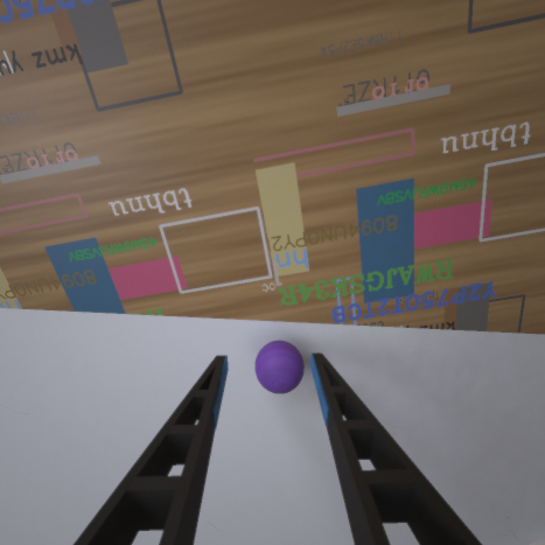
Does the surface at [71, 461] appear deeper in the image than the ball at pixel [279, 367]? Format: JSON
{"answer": true}
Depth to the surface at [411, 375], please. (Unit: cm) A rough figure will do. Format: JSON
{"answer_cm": 16}
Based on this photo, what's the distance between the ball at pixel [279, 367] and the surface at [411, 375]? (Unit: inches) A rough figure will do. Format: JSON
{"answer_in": 4}
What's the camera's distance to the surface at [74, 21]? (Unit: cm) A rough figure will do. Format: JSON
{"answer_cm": 10}
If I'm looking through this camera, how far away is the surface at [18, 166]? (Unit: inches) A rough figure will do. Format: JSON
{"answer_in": 4}
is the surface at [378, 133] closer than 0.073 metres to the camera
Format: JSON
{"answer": false}
